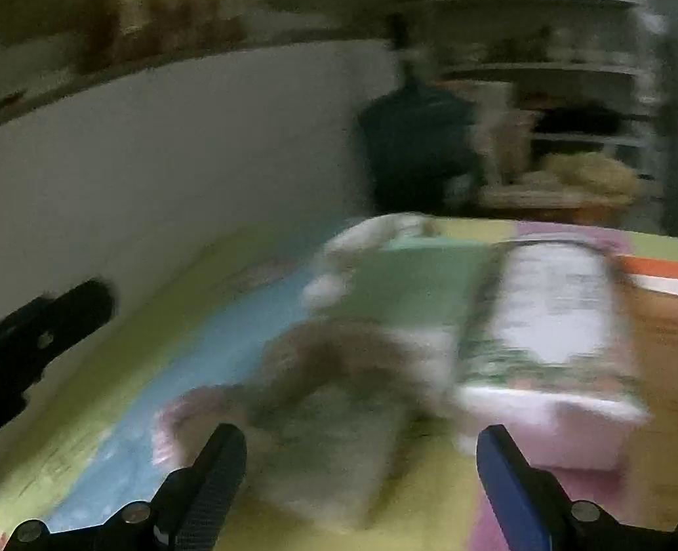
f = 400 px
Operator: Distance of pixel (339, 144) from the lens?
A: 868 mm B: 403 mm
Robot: A
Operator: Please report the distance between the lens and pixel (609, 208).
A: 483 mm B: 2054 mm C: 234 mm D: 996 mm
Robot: D
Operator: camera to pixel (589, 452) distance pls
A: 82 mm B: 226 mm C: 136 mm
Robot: C
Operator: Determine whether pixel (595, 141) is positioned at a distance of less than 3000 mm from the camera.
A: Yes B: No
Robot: A
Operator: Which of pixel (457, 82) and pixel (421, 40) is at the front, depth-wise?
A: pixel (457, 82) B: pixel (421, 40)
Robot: A
